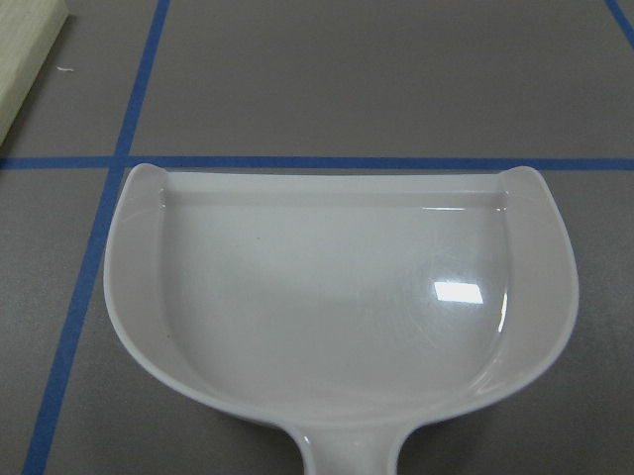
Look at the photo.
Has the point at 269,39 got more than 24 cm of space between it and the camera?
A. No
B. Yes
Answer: B.
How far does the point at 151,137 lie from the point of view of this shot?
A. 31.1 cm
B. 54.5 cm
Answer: A.
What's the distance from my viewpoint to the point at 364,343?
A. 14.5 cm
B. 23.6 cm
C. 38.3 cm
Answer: B.
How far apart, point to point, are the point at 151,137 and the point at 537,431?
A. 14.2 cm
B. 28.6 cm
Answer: B.
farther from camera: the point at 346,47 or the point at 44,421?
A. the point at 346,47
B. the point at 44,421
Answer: A.
